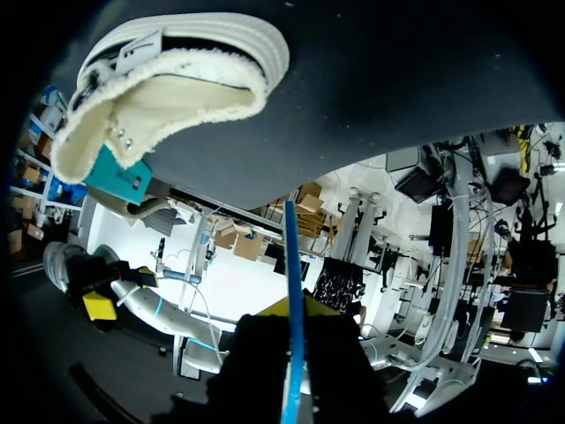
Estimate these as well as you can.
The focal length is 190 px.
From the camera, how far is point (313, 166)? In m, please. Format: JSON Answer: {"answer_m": 0.251}
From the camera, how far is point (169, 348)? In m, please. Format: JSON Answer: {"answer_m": 2.445}
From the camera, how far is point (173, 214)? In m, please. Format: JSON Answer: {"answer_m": 2.683}
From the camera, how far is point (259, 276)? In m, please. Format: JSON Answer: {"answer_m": 3.372}
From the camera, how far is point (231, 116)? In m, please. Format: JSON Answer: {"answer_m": 0.112}
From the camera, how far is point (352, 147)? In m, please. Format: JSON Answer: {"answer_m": 0.182}
